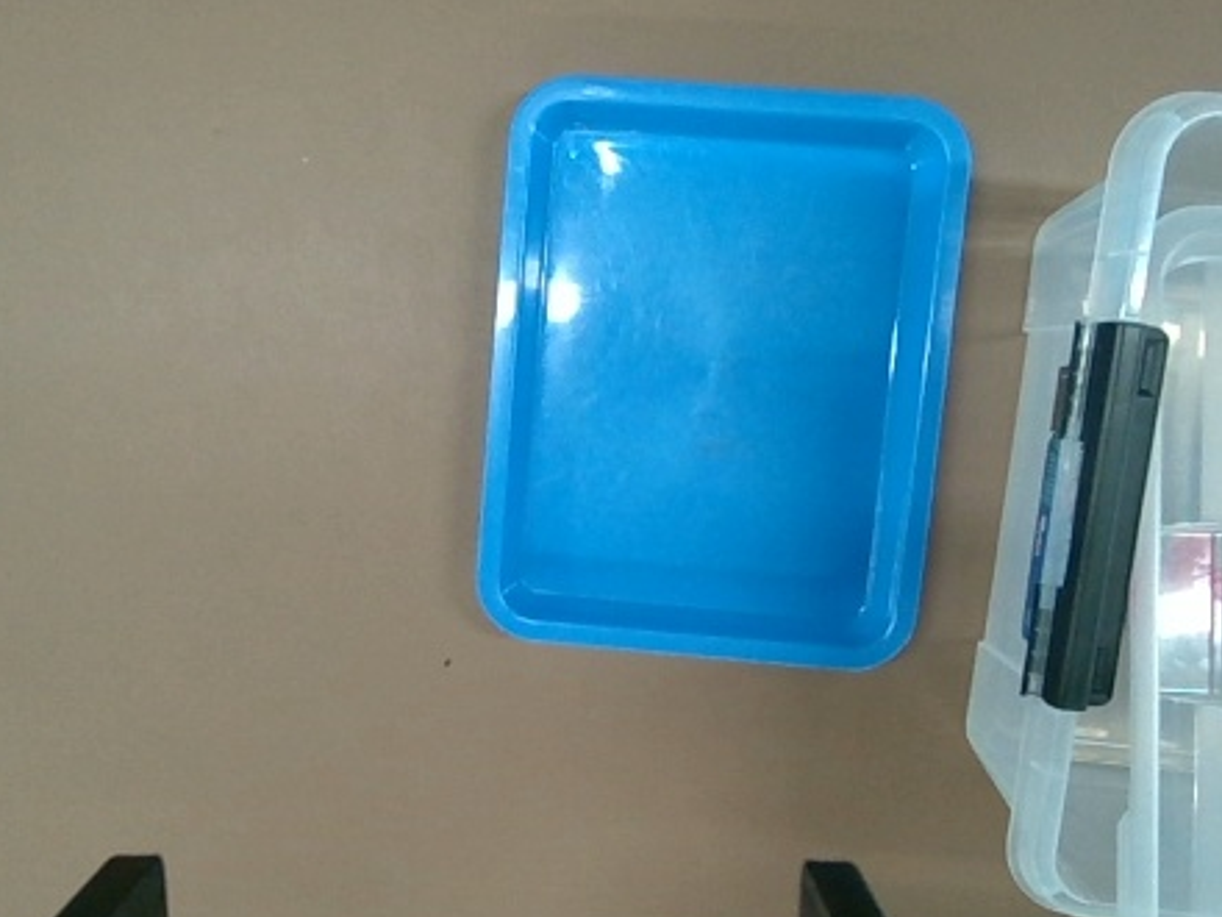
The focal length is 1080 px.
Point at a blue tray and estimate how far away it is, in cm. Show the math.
Location: (729, 262)
Endpoints: (700, 654), (745, 89)
Apparent size = √((745 - 700)² + (654 - 89)²) = 567 px
Real size ≈ 33.0 cm
Distance = focal length · real size / apparent size = 1080 · 33.0 / 567 = 62.9 cm
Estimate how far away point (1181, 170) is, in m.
0.533
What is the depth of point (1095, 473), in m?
0.484
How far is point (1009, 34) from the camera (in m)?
0.625
